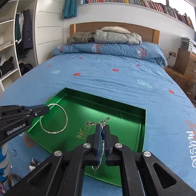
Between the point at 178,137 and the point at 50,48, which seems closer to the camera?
the point at 178,137

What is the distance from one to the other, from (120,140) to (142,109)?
4.49 inches

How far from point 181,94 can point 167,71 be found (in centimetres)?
87.3

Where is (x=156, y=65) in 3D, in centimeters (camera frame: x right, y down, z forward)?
(67.9, -38.8, 88.4)

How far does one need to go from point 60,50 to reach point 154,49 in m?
1.242

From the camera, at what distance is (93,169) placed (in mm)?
150

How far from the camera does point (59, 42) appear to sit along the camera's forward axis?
59.26 inches

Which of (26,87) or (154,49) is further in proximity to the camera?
(154,49)

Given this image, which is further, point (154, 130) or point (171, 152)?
point (154, 130)

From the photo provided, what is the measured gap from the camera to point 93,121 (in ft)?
0.838

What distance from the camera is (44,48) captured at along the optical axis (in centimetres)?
118.4

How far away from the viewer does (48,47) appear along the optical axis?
1.272 meters

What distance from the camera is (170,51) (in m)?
1.137

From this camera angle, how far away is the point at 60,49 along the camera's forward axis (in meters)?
1.100

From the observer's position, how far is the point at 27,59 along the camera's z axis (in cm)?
113.8

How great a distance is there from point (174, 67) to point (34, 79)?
6.361 feet

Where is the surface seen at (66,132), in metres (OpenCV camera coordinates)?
(-0.084, 0.091, 0.222)
